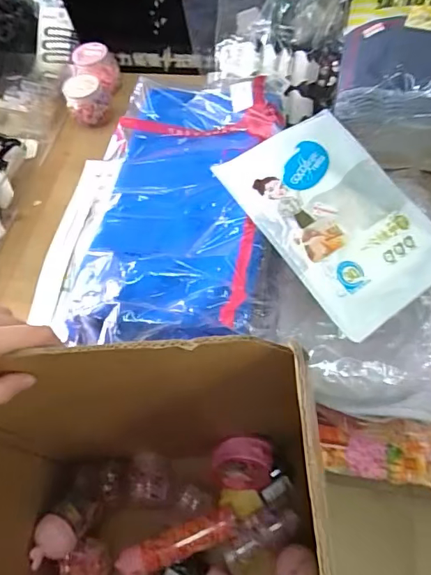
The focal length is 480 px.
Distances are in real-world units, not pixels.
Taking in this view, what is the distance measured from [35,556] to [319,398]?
415 millimetres

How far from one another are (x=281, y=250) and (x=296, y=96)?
29.0 cm

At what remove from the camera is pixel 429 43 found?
50.3cm

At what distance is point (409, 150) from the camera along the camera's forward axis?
1.779 feet

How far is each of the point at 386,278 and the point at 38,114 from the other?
21.98 inches

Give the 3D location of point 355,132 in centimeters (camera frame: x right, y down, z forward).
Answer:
(16.4, -18.2, 54.0)

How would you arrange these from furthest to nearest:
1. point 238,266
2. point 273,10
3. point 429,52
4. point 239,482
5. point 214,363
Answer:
point 239,482 → point 273,10 → point 429,52 → point 238,266 → point 214,363

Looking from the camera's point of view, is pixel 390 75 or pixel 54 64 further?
pixel 54 64

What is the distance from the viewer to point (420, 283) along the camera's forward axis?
46.2 cm

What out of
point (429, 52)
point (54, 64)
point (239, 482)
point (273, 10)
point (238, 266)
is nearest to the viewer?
point (238, 266)

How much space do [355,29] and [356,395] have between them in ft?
1.456

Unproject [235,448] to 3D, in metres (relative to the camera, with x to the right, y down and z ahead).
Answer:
(0.026, 0.200, 0.612)

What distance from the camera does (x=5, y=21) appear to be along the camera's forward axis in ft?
2.504

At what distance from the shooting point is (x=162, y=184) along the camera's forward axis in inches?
21.30

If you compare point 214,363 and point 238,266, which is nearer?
point 214,363

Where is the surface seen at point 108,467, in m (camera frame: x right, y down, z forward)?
(-0.152, 0.256, 0.712)

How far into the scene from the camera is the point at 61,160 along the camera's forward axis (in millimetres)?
695

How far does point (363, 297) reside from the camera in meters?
0.449

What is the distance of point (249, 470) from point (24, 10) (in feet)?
2.657

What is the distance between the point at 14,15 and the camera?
2.570 ft

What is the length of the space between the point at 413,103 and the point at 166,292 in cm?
33.8

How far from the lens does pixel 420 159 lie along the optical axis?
55.2 cm

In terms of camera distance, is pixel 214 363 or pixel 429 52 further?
pixel 429 52
